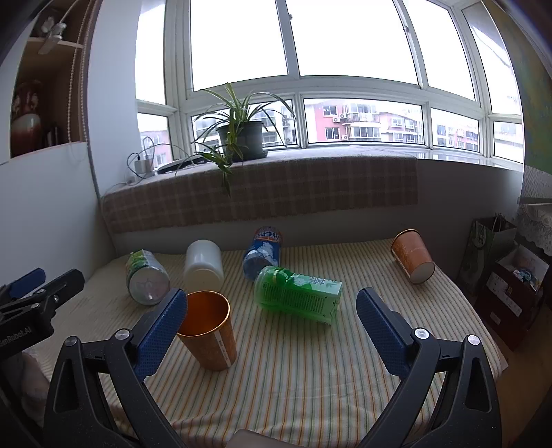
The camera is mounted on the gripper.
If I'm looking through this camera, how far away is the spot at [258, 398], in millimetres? 171 millimetres
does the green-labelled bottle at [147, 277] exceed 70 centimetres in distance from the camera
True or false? False
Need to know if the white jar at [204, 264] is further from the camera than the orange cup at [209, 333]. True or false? True
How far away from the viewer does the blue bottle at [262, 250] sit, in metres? 0.35 metres
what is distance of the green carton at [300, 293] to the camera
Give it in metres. 0.26 metres
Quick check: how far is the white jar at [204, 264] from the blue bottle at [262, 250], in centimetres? 10 centimetres
